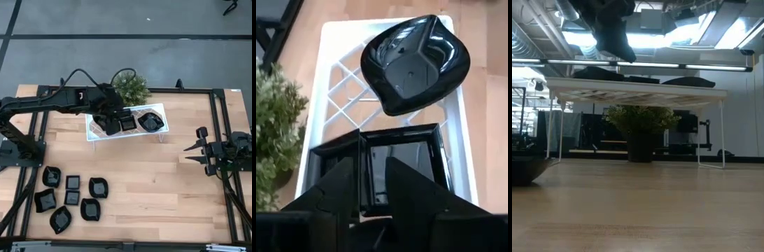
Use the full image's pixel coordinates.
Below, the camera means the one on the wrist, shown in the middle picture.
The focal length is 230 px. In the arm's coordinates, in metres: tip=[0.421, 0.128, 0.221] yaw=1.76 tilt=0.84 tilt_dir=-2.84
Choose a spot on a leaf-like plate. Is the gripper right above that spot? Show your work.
Leaf-like plate: pixel (416, 63)
Spot straight below the gripper: (375, 193)
Error right in the image ≈ 0.040 m
Error up in the image ≈ 0.102 m
Image right, in the arm's axes = (cos(yaw), sin(yaw)) = (cos(1.76), sin(1.76)) = (-0.188, 0.982)
Image up, in the arm's axes = (-sin(yaw), cos(yaw)) = (-0.982, -0.188)
Move = error right × image right + error up × image up = 0.040 × (-0.188, 0.982) + 0.102 × (-0.982, -0.188) = (-0.108, 0.020) m
New position = tip + move = (0.421, 0.128) + (-0.108, 0.020) = (0.313, 0.148) m
Distance to move = √((-0.108)² + 0.020²) = 0.110 m
Lined up (within 0.02 m)? 0.110 ≥ 0.02, so no
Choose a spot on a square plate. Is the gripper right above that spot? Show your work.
Square plate: pixel (413, 154)
Spot straight below the gripper: (375, 193)
Error right in the image ≈ 0.030 m
Error up in the image ≈ 0.028 m
Image right, in the arm's axes = (cos(yaw), sin(yaw)) = (cos(1.76), sin(1.76)) = (-0.188, 0.982)
Image up, in the arm's axes = (-sin(yaw), cos(yaw)) = (-0.982, -0.188)
Move = error right × image right + error up × image up = 0.030 × (-0.188, 0.982) + 0.028 × (-0.982, -0.188) = (-0.033, 0.024) m
New position = tip + move = (0.421, 0.128) + (-0.033, 0.024) = (0.388, 0.152) m
Distance to move = √((-0.033)² + 0.024²) = 0.041 m
Lined up (within 0.02 m)? 0.041 ≥ 0.02, so no
